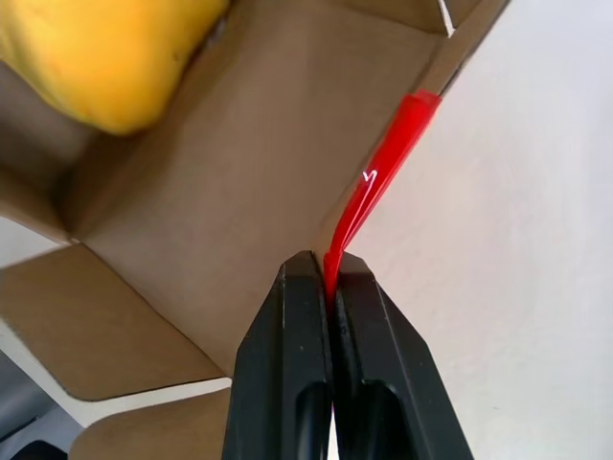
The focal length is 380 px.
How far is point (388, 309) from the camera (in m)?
0.068
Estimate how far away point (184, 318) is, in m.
0.146
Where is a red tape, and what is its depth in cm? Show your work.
Pixel: (379, 192)
Endpoints: (325, 281), (427, 91)
Size in the image = sqrt((427 - 325)^2 + (281 - 91)^2) = 216 px
Real size: about 4.0 cm
Depth = focal length * real size / size in the image = 380 * 4.0 / 216 = 7.0 cm
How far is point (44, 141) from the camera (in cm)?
17.2
